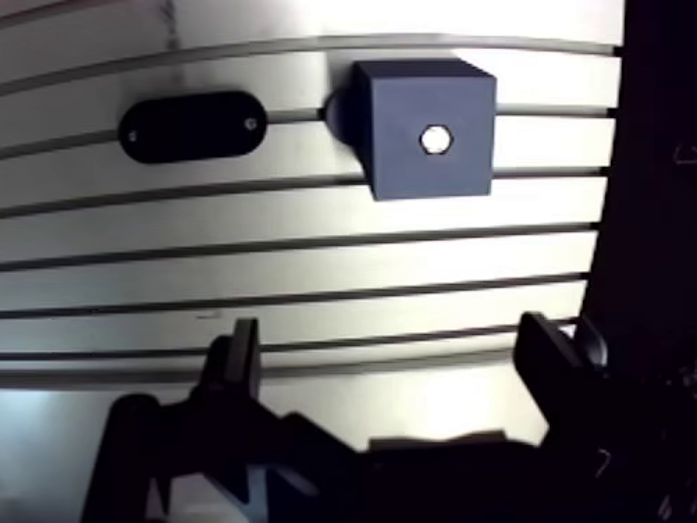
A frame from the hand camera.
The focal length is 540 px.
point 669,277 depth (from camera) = 1703 millimetres
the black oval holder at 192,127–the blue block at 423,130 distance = 154 millimetres
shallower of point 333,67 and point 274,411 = point 333,67
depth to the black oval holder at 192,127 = 341 millimetres
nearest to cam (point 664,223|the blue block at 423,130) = the blue block at 423,130
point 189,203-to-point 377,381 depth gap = 95 millimetres
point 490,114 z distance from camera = 296 millimetres
